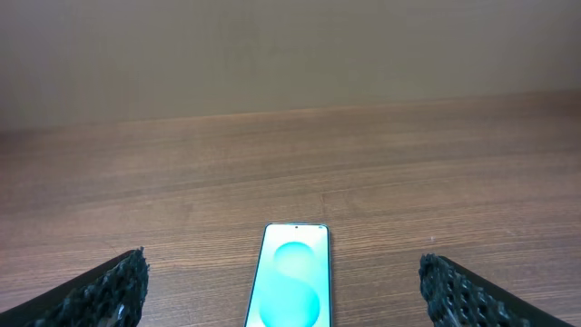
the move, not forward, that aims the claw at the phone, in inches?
Move the gripper 0.1 inches right and 5.6 inches down.
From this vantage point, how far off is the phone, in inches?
I'd estimate 10.4 inches.
